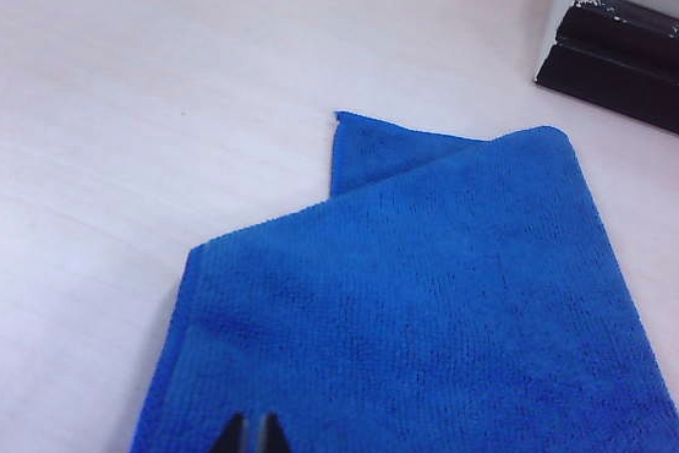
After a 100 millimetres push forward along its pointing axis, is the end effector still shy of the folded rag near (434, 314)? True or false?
False

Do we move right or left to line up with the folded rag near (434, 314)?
Right

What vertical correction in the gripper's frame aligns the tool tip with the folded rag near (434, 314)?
52 millimetres down

